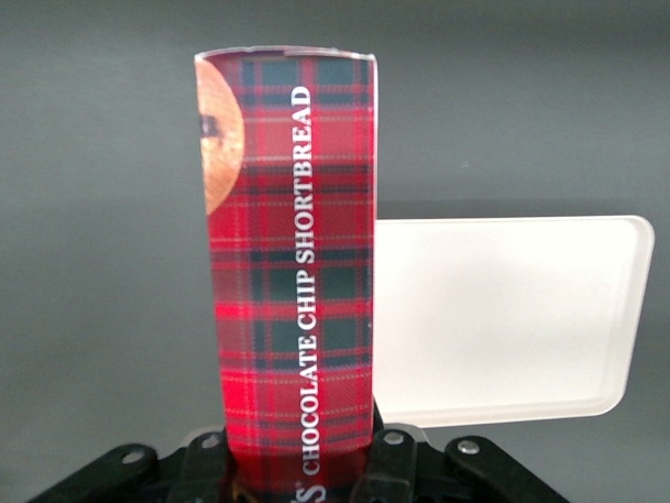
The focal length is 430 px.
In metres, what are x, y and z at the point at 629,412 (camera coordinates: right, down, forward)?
(0.387, 0.211, 0.550)

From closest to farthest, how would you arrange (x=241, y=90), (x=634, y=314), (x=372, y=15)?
(x=241, y=90) < (x=372, y=15) < (x=634, y=314)

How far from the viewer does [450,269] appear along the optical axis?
0.49 m

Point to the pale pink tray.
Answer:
(509, 317)

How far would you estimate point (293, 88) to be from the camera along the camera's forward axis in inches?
3.69

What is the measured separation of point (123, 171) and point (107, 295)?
13.7cm

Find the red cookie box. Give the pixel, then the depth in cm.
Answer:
(292, 269), 10.3 cm

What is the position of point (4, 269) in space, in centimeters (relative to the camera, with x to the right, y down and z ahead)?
(-34.8, 1.9, 44.8)

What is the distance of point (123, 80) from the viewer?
0.42m

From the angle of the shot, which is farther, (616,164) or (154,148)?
(616,164)

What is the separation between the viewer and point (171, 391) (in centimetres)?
49.8

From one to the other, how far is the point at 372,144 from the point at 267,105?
2.5 centimetres

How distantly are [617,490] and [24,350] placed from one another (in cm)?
77.5

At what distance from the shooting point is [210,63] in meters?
0.09

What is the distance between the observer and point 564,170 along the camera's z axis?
47.7 cm

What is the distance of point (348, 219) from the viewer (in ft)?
0.33

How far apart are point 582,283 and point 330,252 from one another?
50.3cm

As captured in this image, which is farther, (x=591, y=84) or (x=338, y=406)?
(x=591, y=84)

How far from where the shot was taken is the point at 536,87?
0.45 meters
